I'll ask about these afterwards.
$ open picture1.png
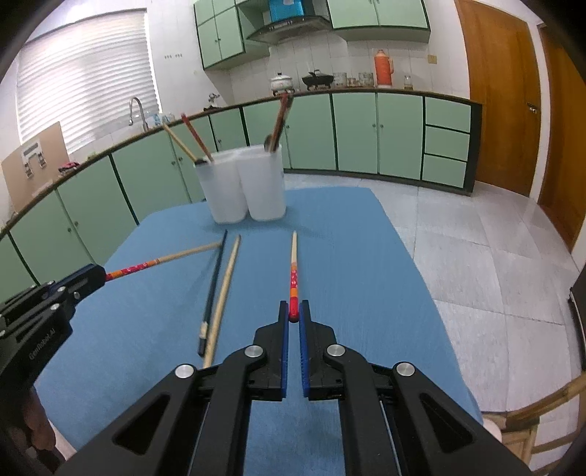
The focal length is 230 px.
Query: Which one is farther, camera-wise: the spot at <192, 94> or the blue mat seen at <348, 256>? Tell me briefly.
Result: The spot at <192, 94> lies farther out.
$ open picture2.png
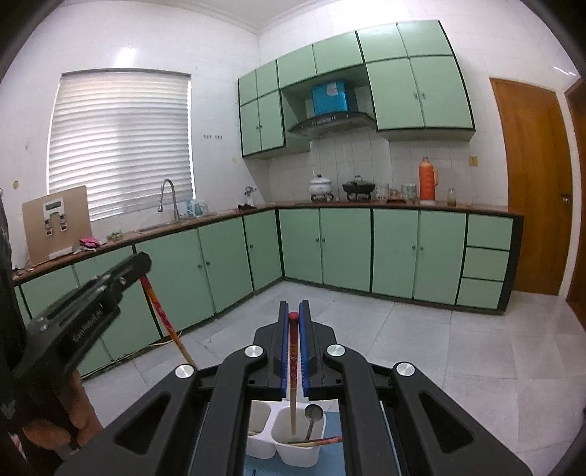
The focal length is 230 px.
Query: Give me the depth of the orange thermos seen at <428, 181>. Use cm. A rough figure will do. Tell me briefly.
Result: It's about 134 cm away.
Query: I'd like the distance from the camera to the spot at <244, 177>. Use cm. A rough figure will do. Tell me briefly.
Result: Roughly 245 cm.
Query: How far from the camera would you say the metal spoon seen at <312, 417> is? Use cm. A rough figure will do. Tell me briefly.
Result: The metal spoon seen at <312, 417> sits about 25 cm away.
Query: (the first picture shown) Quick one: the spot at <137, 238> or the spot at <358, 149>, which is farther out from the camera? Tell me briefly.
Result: The spot at <358, 149> is deeper.
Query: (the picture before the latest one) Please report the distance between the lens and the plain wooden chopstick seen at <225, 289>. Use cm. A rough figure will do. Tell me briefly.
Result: Approximately 27 cm.
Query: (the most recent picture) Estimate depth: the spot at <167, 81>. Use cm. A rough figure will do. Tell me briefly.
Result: Approximately 147 cm.
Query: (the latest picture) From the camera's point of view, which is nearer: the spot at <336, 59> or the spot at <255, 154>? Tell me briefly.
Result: The spot at <336, 59>.
